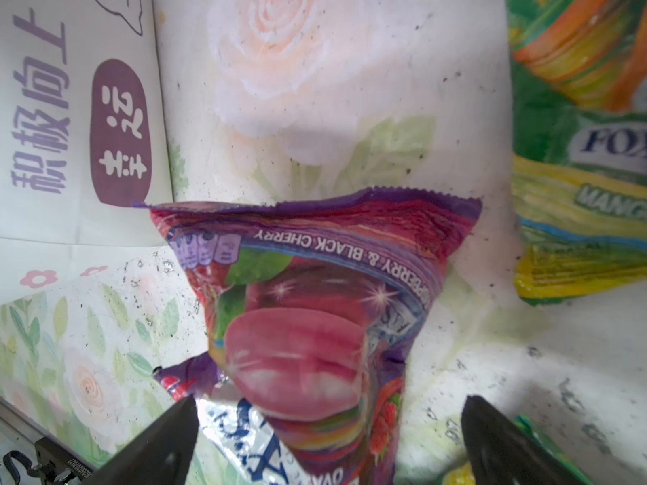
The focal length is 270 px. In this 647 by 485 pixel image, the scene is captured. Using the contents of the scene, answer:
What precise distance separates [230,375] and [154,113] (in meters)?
0.171

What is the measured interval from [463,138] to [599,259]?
0.062m

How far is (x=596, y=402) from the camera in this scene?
10.3 centimetres

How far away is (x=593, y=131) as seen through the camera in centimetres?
7.6

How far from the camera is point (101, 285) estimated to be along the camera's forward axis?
0.250 meters

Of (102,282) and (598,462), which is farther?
(102,282)

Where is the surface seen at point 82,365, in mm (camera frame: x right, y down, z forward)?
(-254, 122, 286)

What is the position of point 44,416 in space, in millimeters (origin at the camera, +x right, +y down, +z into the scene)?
(-364, 213, 352)

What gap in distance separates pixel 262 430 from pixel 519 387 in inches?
4.40

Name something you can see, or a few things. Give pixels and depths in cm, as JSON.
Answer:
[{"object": "purple foil packet", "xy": [306, 314], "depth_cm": 8.3}]

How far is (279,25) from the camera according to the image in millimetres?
145

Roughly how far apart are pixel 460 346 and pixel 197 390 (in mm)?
115

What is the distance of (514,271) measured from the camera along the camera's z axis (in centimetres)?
11.1

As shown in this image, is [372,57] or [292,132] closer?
[372,57]

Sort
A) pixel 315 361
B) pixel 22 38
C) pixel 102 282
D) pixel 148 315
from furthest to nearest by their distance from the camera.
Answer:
pixel 102 282 → pixel 148 315 → pixel 22 38 → pixel 315 361

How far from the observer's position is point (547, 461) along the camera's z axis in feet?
0.191

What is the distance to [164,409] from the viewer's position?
0.762 feet

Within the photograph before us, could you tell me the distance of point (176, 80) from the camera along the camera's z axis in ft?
0.590
